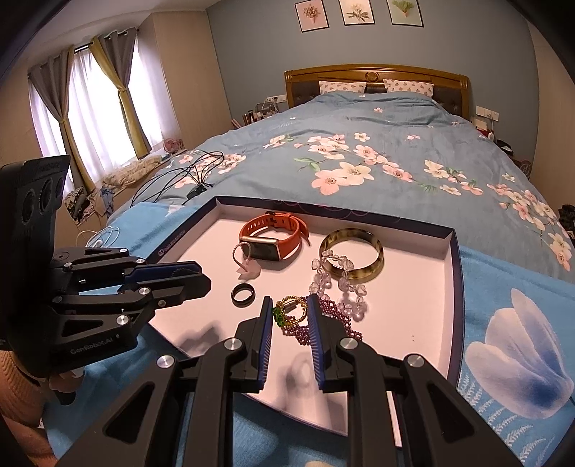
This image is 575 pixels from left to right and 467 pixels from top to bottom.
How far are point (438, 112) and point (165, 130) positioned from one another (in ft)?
8.98

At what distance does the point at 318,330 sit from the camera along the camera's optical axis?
0.296ft

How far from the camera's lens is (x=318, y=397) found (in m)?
0.12

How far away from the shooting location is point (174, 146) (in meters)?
2.09

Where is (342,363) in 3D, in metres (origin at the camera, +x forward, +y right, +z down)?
(0.073, 0.020, 0.043)

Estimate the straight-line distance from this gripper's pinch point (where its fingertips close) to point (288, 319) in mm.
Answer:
42

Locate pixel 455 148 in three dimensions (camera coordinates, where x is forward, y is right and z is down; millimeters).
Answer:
(660, 700, -424)

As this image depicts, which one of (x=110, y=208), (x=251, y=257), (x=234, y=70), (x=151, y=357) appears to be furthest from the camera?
(x=234, y=70)

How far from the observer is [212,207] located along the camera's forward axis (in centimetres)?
29.2

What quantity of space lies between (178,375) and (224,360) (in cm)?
1.9

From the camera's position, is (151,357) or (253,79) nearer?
(151,357)

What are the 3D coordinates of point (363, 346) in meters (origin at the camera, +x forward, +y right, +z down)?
(0.076, 0.029, 0.038)

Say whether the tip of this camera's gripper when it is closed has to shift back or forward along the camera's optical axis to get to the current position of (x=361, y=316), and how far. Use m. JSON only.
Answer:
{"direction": "forward", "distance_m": 0.031}

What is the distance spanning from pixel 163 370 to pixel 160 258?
20.3cm

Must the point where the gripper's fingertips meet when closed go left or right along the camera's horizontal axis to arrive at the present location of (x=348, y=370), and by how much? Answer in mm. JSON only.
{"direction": "right", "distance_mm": 20}

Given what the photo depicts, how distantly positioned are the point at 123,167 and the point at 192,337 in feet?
8.39

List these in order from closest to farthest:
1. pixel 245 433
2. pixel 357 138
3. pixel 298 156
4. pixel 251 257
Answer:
1. pixel 245 433
2. pixel 251 257
3. pixel 298 156
4. pixel 357 138

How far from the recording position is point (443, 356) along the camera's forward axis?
11.4 cm

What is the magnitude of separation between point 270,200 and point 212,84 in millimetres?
2816

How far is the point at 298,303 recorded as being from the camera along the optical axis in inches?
7.09

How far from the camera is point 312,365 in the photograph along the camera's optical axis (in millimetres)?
139

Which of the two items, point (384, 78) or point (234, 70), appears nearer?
point (384, 78)

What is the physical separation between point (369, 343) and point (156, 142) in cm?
288.6

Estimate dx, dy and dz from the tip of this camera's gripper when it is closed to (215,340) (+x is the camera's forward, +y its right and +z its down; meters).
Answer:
(0.036, -0.061, 0.039)

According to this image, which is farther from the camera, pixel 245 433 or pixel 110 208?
pixel 110 208

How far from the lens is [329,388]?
67mm

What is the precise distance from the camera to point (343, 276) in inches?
7.22
